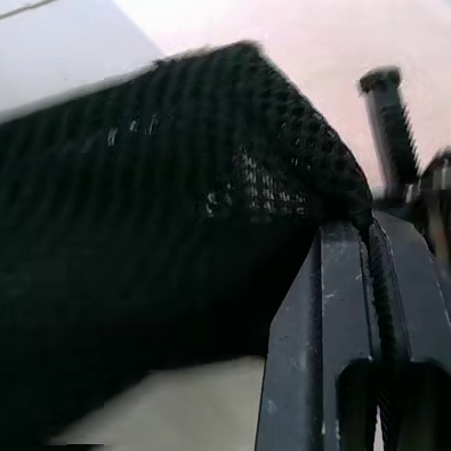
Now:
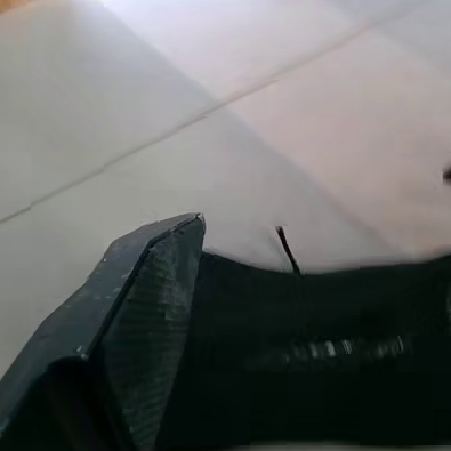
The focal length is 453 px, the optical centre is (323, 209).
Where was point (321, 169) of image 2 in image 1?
hidden
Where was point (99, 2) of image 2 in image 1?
out of view
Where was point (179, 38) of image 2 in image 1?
out of view
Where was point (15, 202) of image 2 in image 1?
out of view
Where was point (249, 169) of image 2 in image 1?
hidden
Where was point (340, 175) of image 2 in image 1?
hidden
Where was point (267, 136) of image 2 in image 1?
[159, 50]
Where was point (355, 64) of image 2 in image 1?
out of view
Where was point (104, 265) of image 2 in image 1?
on the gripper
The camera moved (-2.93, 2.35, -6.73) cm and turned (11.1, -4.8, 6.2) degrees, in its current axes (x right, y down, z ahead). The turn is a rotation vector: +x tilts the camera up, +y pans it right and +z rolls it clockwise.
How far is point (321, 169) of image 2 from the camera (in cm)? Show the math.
Same point in image 1: hidden, so can't triangulate
Depth ~ 29.3 cm
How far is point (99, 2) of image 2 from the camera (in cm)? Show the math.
Same point in image 1: out of view, so can't triangulate
Depth ~ 35.5 cm
